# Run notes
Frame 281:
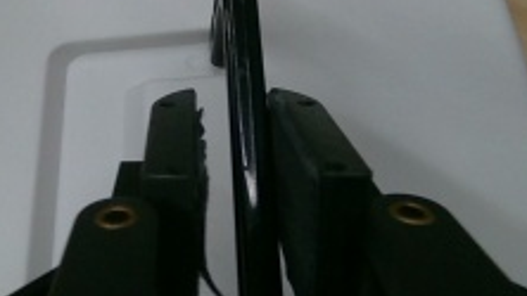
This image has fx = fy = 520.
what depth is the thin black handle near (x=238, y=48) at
9.3 cm
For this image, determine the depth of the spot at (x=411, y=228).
7.0 cm
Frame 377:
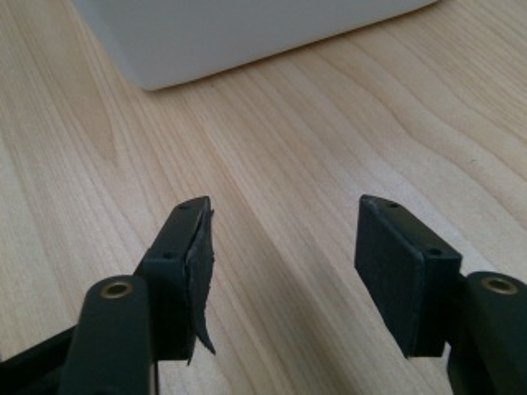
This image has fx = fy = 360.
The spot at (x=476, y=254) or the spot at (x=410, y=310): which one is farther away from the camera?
the spot at (x=476, y=254)
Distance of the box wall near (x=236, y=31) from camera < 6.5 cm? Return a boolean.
false
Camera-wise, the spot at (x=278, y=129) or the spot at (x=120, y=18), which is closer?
the spot at (x=120, y=18)
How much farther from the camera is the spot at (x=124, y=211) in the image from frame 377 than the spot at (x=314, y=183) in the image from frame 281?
6.6 cm
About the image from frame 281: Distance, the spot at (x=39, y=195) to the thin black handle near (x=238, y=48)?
8.6 cm
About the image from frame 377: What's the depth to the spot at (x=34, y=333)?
12.4 cm
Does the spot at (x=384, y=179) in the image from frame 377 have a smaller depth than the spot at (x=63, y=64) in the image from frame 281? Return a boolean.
true
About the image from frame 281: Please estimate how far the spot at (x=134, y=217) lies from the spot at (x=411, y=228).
3.6 cm
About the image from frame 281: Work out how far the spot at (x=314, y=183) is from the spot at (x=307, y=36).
9.5 cm
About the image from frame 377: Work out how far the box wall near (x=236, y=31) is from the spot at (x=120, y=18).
4.1 cm
